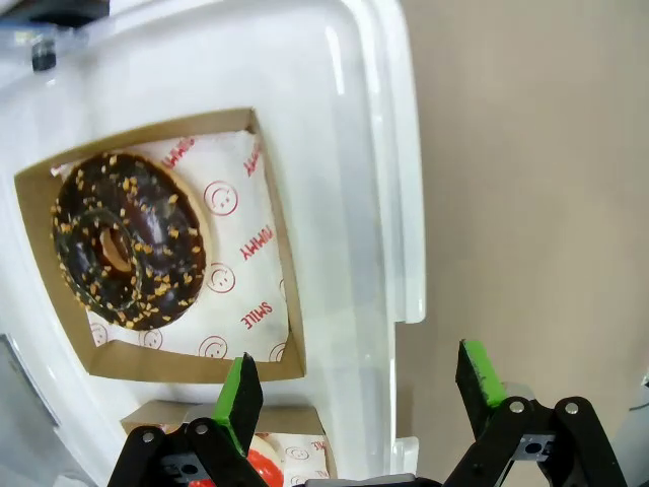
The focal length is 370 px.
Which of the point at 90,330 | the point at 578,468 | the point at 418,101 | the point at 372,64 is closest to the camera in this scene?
the point at 578,468

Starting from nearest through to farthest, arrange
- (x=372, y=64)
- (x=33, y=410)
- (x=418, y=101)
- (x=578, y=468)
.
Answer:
(x=578, y=468) < (x=372, y=64) < (x=418, y=101) < (x=33, y=410)

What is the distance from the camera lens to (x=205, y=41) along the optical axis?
0.143 meters

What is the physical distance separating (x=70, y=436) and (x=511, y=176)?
1.301 ft

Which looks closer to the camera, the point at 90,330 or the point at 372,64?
the point at 372,64

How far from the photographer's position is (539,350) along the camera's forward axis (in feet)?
0.715

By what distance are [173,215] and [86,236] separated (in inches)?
2.03

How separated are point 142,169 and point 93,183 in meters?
0.027

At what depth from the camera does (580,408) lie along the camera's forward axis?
3.12 inches

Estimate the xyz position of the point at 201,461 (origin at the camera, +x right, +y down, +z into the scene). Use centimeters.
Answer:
(-3.4, 5.8, 8.5)

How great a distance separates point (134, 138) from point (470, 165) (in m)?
0.163

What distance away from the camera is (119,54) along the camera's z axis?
141 mm

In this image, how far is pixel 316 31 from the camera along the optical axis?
0.143 meters

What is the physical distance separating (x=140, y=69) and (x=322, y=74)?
0.089 metres

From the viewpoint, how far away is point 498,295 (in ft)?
0.664

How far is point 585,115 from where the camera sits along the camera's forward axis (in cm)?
16.1

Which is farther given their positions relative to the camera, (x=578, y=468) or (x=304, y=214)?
(x=304, y=214)

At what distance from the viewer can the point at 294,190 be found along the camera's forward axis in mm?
173

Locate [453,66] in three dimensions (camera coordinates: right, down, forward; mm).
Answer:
(64, -89, 157)

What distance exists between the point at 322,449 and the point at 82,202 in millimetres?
216

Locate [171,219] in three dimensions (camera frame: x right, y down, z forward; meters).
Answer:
(-0.067, -0.013, 0.153)

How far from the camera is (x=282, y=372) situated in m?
0.181

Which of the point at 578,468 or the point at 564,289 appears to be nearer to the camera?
the point at 578,468
